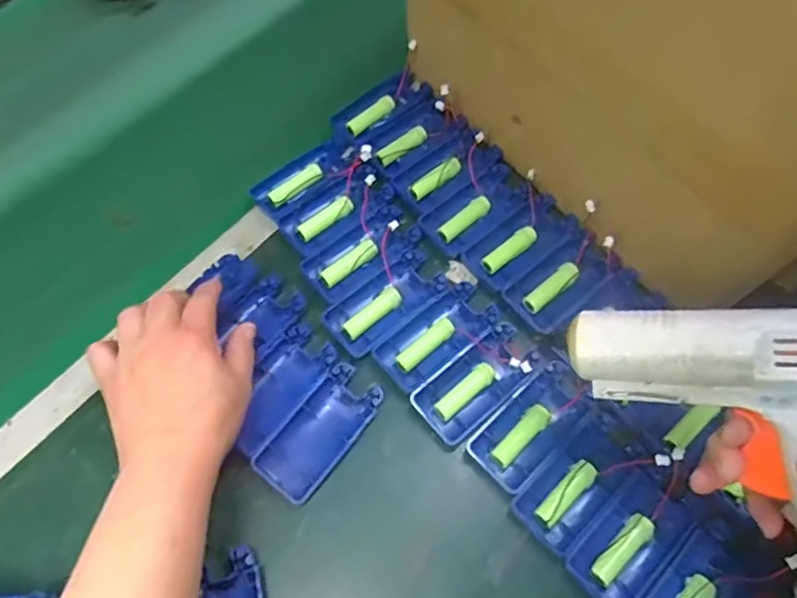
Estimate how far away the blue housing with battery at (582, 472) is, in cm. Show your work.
Edge pixels: (621, 421), (531, 532)
Real span ≈ 9.6 cm
Apparent span = √((621 - 531)² + (532 - 421)²) = 143 px
Focal length ≈ 610 px
Distance from the camera = focal length · real span / apparent span = 610 · 9.6 / 143 = 41.0 cm
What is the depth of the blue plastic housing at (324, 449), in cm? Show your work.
Edge pixels: (376, 386), (282, 495)
Real span ≈ 9.8 cm
Apparent span = √((376 - 282)² + (495 - 386)²) = 144 px
Distance from the camera = focal length · real span / apparent span = 610 · 9.8 / 144 = 41.5 cm
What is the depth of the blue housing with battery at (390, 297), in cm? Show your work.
Edge pixels: (330, 332), (423, 262)
Real span ≈ 8.9 cm
Apparent span = √((423 - 330)² + (332 - 262)²) = 116 px
Distance from the camera = focal length · real span / apparent span = 610 · 8.9 / 116 = 46.8 cm
